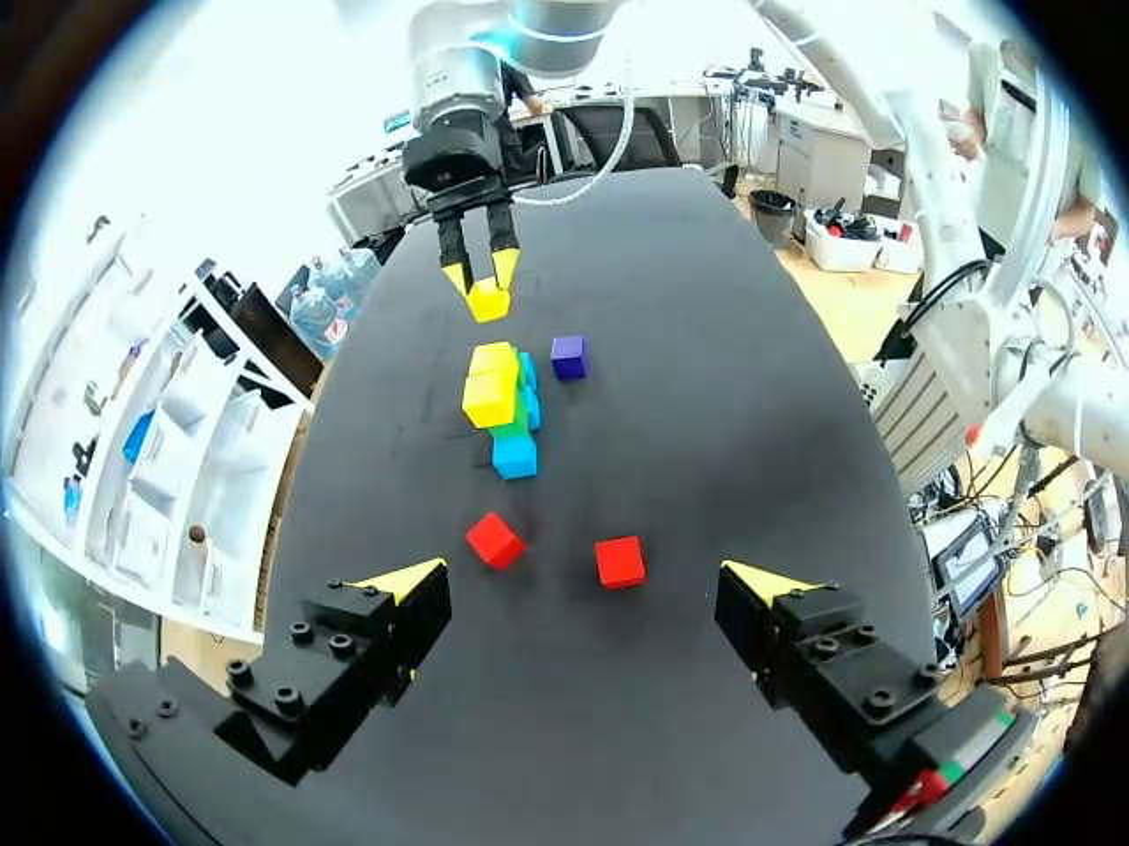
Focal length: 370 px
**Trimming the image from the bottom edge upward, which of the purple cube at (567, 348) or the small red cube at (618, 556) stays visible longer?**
the purple cube

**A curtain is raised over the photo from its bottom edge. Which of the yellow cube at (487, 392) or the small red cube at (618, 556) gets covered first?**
the small red cube

